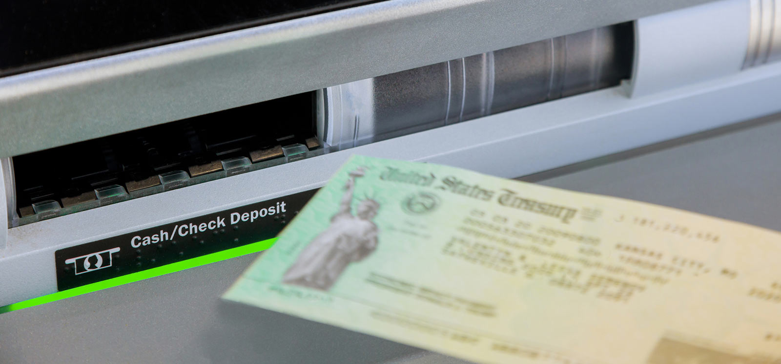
Input: Depth estimate for the cash/check deposit label, please.
Options: 29.5 cm | 56.8 cm
Output: 56.8 cm
Input: Judge whether the point at x=353, y=192 lies more than 77 cm away from the camera.
Options: Yes | No
Output: No
Input: Can you measure the point at x=74, y=48 to the cash/check deposit label at x=174, y=242?
Options: 5.9 cm | 11.0 cm
Output: 11.0 cm
Input: What distance is the point at x=516, y=252 from the camera at?
Options: 49.1 cm | 93.3 cm
Output: 49.1 cm
Input: how far is it the point at x=108, y=284 to the point at x=353, y=192
Options: 1.3 cm | 13.5 cm | 6.2 cm | 2.8 cm
Output: 13.5 cm
